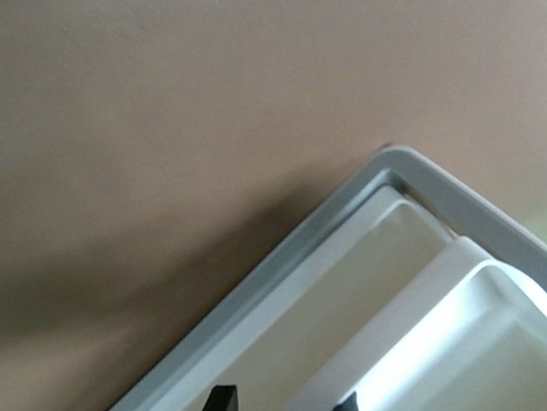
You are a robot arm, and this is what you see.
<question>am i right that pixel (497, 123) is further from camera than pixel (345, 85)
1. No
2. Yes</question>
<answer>2</answer>
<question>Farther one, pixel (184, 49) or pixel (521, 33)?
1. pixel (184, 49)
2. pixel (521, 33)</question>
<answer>2</answer>
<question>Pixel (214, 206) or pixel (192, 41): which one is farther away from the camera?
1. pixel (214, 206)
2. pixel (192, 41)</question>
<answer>1</answer>
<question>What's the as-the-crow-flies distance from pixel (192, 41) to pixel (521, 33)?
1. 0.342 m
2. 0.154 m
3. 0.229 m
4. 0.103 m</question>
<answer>2</answer>
